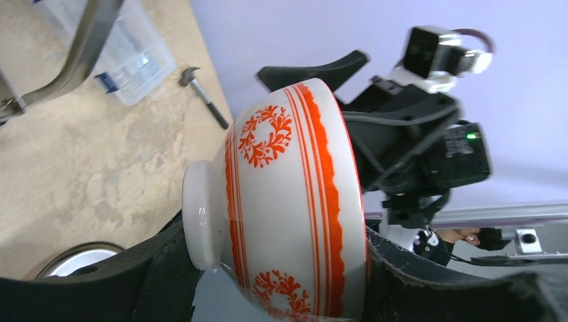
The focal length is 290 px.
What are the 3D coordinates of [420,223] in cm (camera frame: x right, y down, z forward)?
(16.6, 7.5, 35.8)

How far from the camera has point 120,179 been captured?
421 millimetres

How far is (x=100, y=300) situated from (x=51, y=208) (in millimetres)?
362

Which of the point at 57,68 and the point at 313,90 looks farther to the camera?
the point at 57,68

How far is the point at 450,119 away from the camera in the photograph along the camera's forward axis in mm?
213

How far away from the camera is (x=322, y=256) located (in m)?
0.08

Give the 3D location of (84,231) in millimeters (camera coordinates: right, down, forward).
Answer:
(-261, 87, 364)

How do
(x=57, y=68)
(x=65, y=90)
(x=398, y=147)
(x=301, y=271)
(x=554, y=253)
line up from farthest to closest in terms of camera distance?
(x=554, y=253) → (x=57, y=68) → (x=65, y=90) → (x=398, y=147) → (x=301, y=271)

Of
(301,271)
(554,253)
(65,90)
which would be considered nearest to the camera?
(301,271)

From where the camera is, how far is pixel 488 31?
54.2cm

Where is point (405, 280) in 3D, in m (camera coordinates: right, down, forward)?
(0.025, 0.025, 0.062)

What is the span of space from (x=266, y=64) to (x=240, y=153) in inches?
24.93

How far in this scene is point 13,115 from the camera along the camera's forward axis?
256 millimetres

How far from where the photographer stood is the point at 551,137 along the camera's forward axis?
23.44 inches

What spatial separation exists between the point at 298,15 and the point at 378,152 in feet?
1.68

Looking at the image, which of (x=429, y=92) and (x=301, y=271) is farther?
(x=429, y=92)

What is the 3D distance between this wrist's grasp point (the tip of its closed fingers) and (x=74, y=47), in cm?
20.2

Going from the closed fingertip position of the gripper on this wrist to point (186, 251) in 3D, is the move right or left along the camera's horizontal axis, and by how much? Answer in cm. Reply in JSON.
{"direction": "left", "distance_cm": 3.1}

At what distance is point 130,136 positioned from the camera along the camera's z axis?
44.7cm

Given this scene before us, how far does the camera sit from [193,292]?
11.8cm

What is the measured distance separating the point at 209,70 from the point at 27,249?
1.597 feet

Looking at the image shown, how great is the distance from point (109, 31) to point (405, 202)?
0.34 meters

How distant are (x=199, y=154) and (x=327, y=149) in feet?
1.79

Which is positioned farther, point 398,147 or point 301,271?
point 398,147

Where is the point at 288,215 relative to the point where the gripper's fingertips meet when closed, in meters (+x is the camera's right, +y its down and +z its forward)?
(0.008, -0.010, -0.064)

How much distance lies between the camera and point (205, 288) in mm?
538

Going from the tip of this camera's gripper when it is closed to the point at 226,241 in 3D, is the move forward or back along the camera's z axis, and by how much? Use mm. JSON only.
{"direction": "back", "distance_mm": 51}
